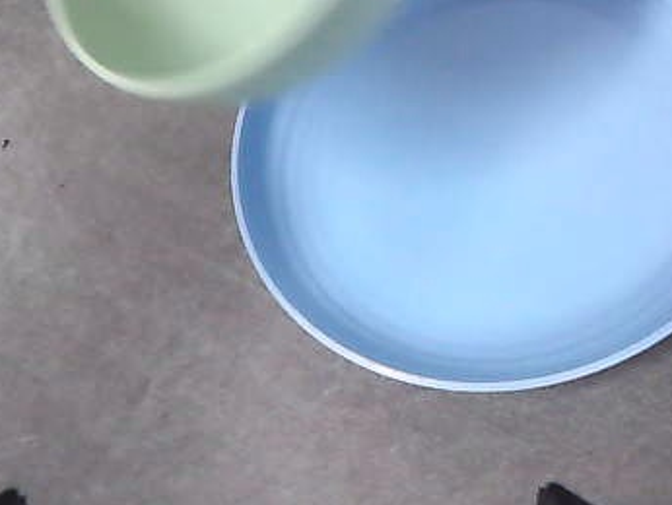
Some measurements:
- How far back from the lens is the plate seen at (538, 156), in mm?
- 344 mm
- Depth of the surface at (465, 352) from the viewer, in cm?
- 32.0 cm
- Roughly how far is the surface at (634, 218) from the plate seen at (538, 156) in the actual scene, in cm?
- 4.3 cm
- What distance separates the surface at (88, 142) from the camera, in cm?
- 41.0 cm
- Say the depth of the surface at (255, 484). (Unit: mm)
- 332 mm
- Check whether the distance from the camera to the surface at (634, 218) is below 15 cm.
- Nope
